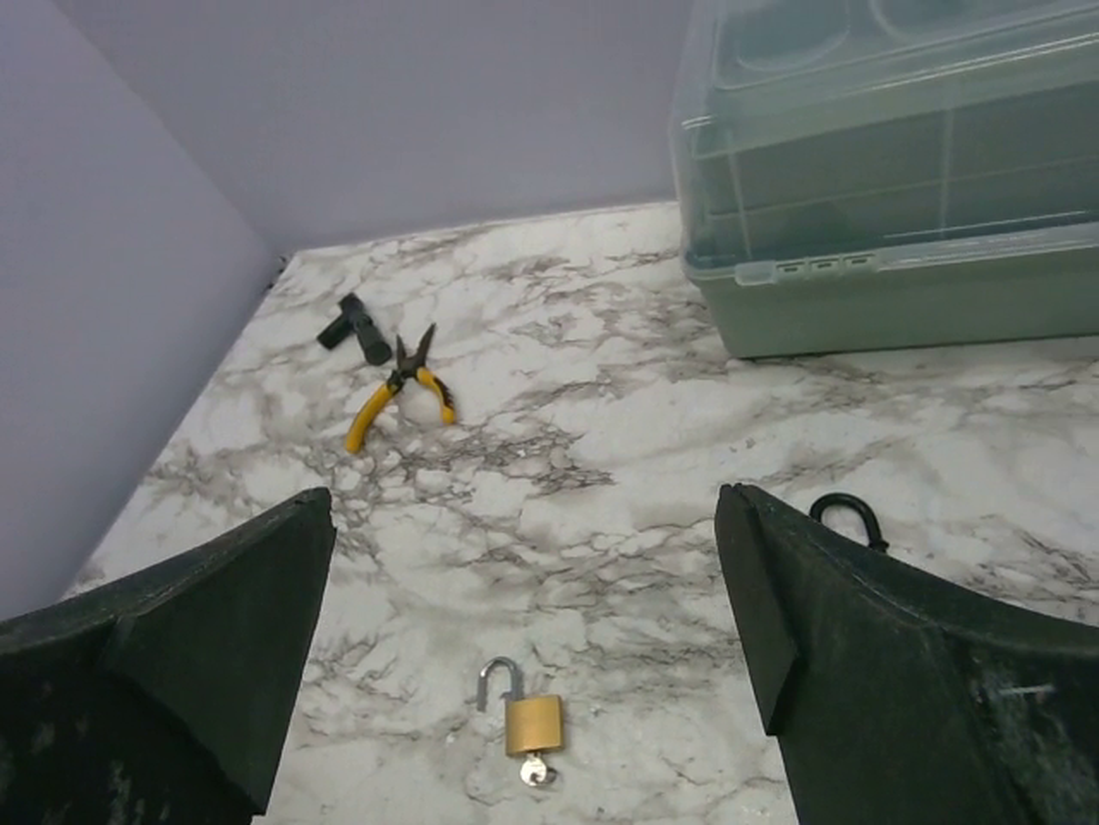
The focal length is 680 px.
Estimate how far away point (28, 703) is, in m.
0.065
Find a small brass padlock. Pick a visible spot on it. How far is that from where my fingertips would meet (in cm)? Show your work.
Where the fingertips would meet: at (528, 505), depth: about 14.9 cm
Small brass padlock: at (533, 717), depth: about 41.7 cm
Forward = object depth - fingertip depth = 41.7 - 14.9 = 26.8 cm
Right of the fingertips: about -0.8 cm
Down from the fingertips: about 16.7 cm
Distance = sqrt(forward^2 + right^2 + down^2) = sqrt(26.8^2 + (-0.8)^2 + 16.7^2) = 31.6 cm
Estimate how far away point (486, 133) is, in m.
0.703
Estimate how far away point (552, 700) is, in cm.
42.2
